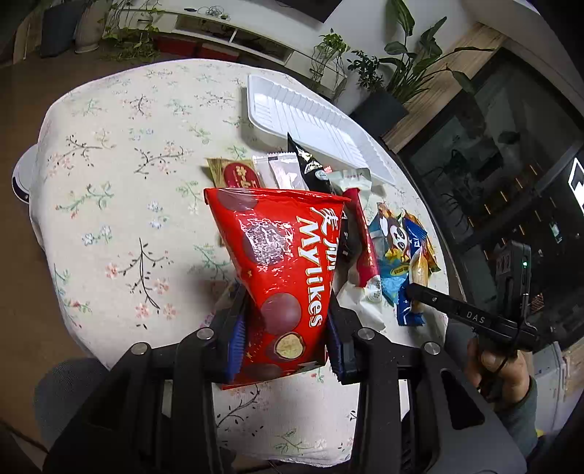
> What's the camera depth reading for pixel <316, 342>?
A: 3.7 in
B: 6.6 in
A: 3.7 in
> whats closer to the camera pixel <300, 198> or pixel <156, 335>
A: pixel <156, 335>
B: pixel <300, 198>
B: pixel <300, 198>
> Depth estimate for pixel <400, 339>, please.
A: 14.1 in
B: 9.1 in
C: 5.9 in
B: 9.1 in
